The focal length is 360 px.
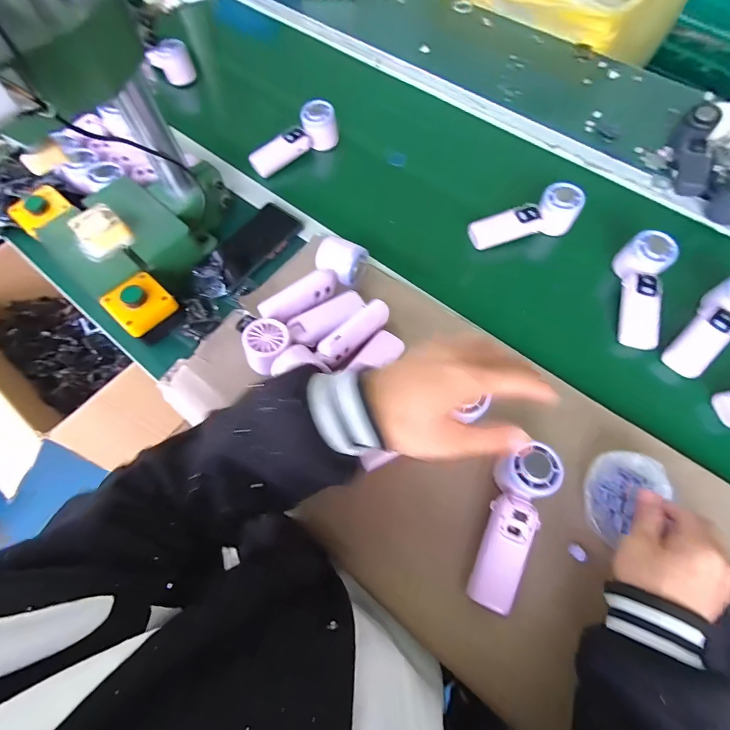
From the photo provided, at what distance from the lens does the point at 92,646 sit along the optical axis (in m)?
0.18

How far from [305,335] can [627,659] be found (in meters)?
0.43

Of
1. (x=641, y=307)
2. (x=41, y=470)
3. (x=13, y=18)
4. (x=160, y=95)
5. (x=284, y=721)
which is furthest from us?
(x=160, y=95)

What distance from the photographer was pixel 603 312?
57.7 centimetres

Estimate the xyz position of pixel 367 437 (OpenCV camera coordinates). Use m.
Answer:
(0.002, 0.052, 0.259)

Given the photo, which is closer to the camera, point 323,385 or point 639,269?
point 323,385

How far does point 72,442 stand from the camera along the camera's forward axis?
66.2cm

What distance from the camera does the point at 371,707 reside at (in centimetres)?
23.5

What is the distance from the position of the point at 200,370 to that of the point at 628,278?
23.49 inches

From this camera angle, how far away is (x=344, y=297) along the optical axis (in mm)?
484

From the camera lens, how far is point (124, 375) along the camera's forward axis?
67.2cm

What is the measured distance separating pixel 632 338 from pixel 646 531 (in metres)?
0.27

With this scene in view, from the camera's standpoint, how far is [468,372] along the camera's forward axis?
27.2 cm

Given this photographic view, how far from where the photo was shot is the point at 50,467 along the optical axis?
650 mm

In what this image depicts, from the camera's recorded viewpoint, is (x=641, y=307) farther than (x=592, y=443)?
Yes

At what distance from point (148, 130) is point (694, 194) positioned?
2.716ft

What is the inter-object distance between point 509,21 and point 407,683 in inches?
46.51

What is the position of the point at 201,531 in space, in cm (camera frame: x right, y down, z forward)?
(-12.1, 12.4, 26.9)

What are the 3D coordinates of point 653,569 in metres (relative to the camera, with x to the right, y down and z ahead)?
(0.245, 0.173, 0.307)

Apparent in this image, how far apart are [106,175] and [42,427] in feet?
1.56

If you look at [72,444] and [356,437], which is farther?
[72,444]

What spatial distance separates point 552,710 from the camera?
0.32 m

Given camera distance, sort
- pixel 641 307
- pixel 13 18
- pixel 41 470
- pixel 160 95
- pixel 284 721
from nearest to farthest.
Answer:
pixel 284 721
pixel 13 18
pixel 641 307
pixel 41 470
pixel 160 95
